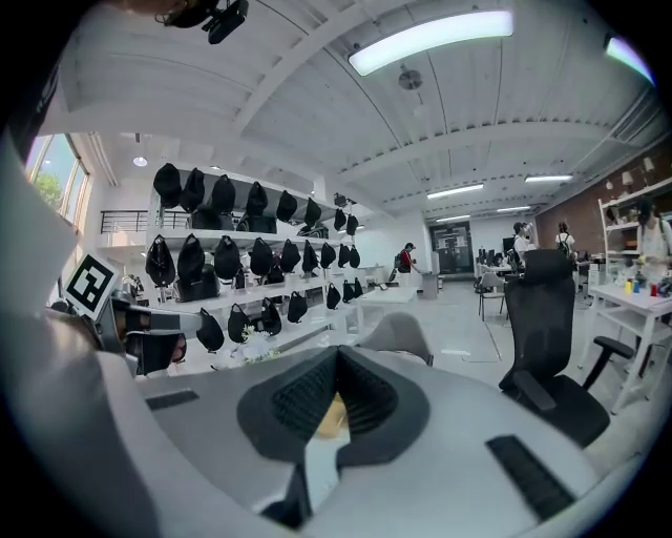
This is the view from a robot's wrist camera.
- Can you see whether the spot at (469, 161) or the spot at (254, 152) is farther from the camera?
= spot at (469, 161)
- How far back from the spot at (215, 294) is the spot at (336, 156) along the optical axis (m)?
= 1.35
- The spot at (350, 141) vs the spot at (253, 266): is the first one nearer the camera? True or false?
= False.
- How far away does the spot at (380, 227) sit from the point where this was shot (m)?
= 5.39
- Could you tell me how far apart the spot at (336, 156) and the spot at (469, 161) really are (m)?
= 2.53
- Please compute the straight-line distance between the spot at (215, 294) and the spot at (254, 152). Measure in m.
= 1.77
